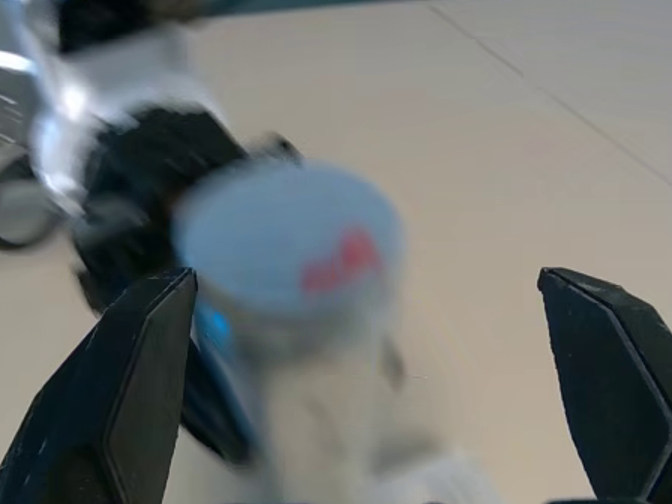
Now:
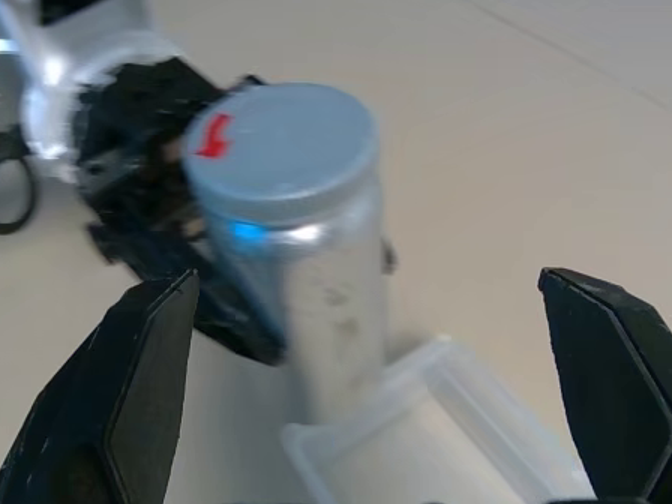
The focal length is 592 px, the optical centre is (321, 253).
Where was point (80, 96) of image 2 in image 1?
[97, 133]
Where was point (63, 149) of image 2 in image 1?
[71, 183]
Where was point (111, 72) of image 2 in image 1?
[136, 115]
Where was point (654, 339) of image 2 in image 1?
on the gripper
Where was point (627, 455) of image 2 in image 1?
on the gripper
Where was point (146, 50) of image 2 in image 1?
[177, 97]
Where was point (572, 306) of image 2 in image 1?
on the gripper
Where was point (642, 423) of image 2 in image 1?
on the gripper
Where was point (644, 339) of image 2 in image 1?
on the gripper
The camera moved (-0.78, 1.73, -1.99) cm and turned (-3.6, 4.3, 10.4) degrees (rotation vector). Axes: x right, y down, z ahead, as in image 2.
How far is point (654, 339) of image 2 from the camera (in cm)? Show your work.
In image 1: it moves with the camera, so can't triangulate
Estimated depth ≈ 8.9 cm
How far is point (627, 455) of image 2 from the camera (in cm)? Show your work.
In image 1: it moves with the camera, so can't triangulate
Estimated depth ≈ 8.6 cm
